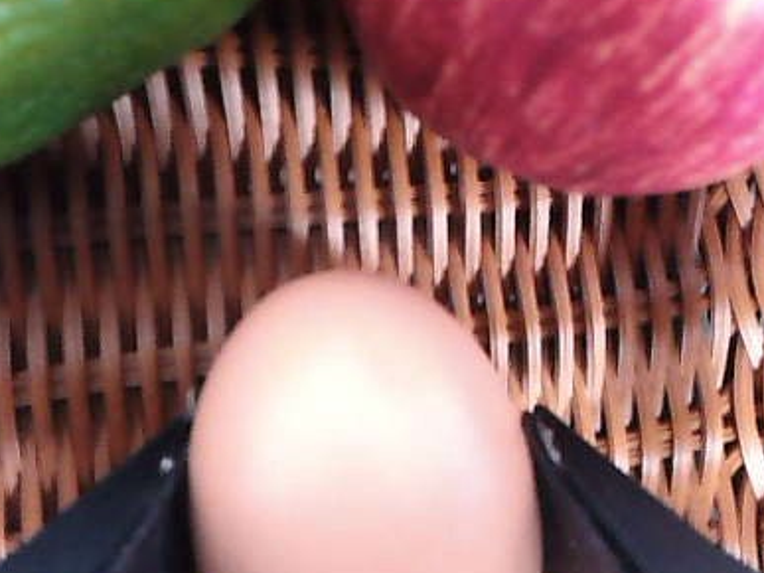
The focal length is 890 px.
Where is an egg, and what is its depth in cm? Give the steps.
Position in the image: (362, 491)
Endpoints: (190, 485), (534, 485)
Size in pixels = 534 - 190 = 344 px
Actual size ≈ 3.9 cm
Distance from the camera = focal length * actual size / size in pixels = 890 * 3.9 / 344 = 10.1 cm
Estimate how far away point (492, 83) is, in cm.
8.2
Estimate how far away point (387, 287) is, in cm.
10.9
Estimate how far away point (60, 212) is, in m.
0.13
